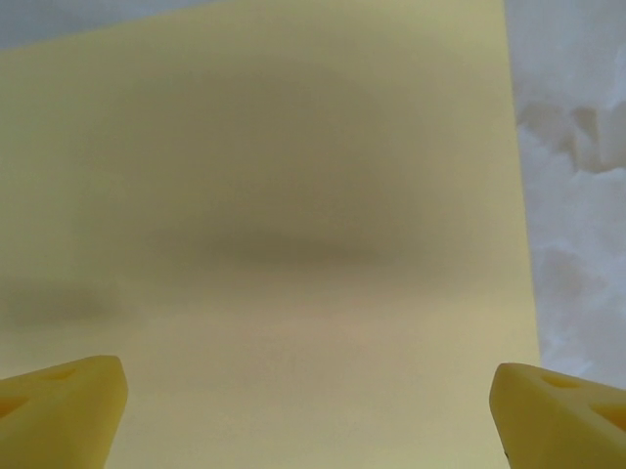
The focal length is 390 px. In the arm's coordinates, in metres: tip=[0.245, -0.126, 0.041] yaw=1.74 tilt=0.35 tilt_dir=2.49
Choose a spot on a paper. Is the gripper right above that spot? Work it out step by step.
Paper: pixel (293, 215)
Going straight down, the gripper lands at: (284, 323)
Gap right in the image ≈ 0.003 m
Gap up in the image ≈ 0.035 m
Image right, in the arm's axes = (cos(yaw), sin(yaw)) = (cos(1.74), sin(1.74)) = (-0.168, 0.986)
Image up, in the arm's axes = (-sin(yaw), cos(yaw)) = (-0.986, -0.168)
Move = gap right × image right + gap up × image up = 0.003 × (-0.168, 0.986) + 0.035 × (-0.986, -0.168) = (-0.035, -0.003) m
Target = tip + move = (0.245, -0.126) + (-0.035, -0.003) = (0.210, -0.129) m
Length of the move = √((-0.035)² + (-0.003)²) = 0.035 m
Lined up (within 0.02 m)? 0.035 ≥ 0.02, so no
